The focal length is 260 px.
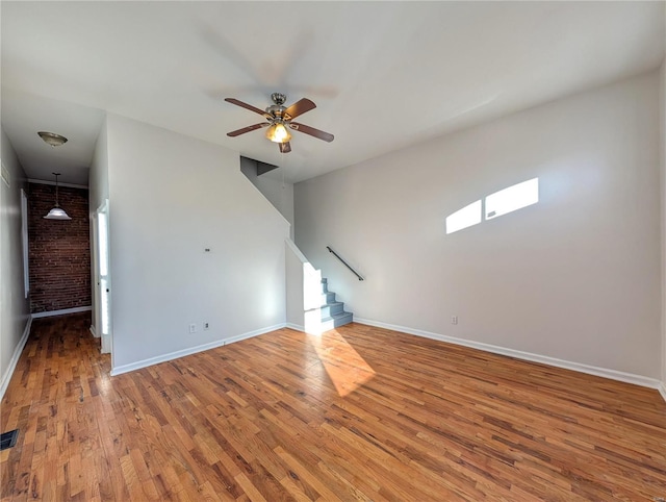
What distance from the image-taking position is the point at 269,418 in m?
2.21

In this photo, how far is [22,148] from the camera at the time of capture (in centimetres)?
400

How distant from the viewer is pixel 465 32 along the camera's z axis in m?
2.02

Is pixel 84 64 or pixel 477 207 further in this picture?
pixel 477 207

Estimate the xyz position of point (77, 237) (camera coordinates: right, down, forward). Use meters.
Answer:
(-6.24, -0.32, 6.39)

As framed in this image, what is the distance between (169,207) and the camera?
3494 mm

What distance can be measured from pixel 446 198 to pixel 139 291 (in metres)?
4.31

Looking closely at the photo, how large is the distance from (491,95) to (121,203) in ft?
14.5

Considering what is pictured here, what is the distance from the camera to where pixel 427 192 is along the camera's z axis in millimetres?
4066

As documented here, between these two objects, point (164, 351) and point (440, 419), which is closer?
point (440, 419)

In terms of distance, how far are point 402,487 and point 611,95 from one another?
4067 mm

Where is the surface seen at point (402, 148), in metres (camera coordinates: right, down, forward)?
(1.14, -1.69, 4.32)

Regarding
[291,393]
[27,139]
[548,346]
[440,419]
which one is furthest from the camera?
[27,139]

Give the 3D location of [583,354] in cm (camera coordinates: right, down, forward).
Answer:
(277, 115, 290)

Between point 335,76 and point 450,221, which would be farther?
point 450,221

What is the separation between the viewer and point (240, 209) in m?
4.28

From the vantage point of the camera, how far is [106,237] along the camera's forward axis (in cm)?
320

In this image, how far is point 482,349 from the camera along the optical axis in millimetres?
3578

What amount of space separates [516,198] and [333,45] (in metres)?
2.76

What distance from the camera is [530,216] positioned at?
319 cm

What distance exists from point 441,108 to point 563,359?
10.6ft

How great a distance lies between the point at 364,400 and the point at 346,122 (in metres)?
3.21

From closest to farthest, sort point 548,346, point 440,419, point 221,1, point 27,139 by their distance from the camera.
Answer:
point 221,1
point 440,419
point 548,346
point 27,139
